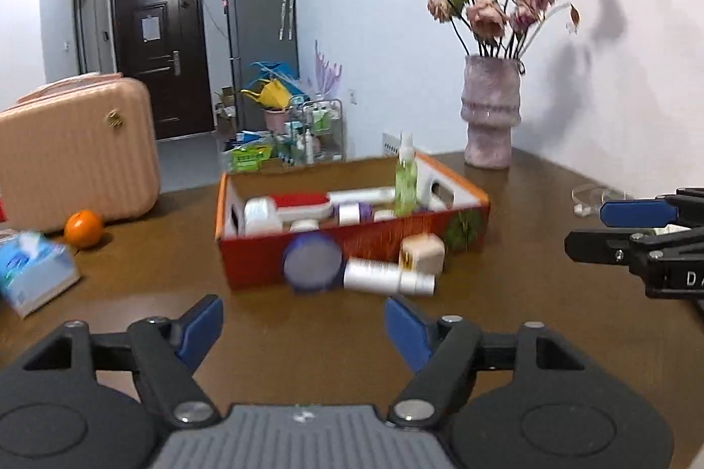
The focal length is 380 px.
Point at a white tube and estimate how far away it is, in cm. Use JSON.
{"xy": [383, 278], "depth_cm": 38.3}
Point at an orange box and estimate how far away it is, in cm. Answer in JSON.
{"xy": [257, 260], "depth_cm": 39.7}
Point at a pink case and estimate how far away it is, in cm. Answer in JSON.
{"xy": [72, 154], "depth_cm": 52.0}
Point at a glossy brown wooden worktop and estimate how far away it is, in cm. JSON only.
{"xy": [166, 255], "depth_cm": 49.6}
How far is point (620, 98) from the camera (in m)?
0.546
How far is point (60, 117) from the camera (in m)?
0.493
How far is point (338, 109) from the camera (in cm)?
220.2
